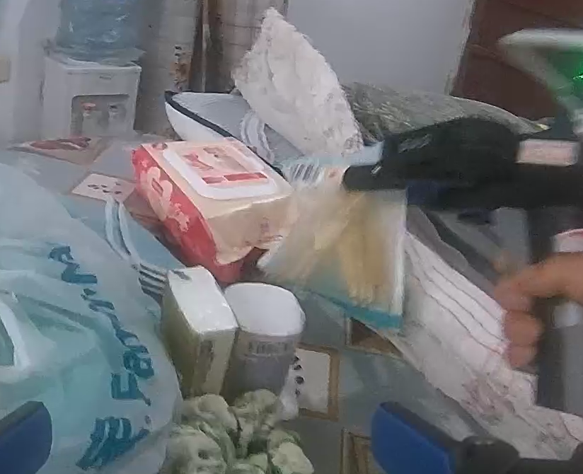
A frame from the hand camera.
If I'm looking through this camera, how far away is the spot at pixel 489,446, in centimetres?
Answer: 9.4
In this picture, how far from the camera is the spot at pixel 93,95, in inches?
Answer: 62.8
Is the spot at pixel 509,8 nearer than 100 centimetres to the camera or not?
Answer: No.
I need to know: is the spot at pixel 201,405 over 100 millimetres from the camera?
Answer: Yes.
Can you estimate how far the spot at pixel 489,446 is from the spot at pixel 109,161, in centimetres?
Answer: 56.4
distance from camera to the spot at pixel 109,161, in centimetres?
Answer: 58.3
